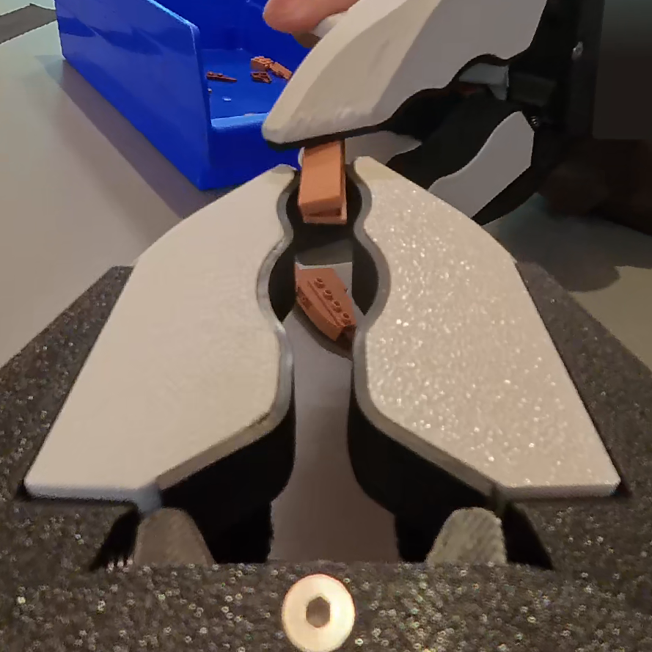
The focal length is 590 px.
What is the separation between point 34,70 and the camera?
0.46 metres

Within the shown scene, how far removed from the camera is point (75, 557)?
0.06m

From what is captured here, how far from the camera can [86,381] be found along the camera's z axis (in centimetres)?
7.8

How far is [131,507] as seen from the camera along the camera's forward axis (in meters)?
0.07

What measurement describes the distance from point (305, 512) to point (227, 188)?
22.0 centimetres

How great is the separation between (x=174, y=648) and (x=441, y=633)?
2.2cm

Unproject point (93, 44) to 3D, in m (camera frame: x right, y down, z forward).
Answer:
(-0.176, -0.214, 0.410)

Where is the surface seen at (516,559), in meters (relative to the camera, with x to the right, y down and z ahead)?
(0.020, 0.023, 0.068)

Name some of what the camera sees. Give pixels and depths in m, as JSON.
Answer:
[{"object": "blue bin", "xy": [138, 56], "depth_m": 0.349}, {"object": "brown wedge-shaped lego assembly", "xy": [325, 304], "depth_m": 0.275}]

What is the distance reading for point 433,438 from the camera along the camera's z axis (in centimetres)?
7.2

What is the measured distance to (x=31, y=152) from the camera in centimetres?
35.6

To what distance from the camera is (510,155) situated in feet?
0.56

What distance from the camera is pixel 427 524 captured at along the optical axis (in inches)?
3.10
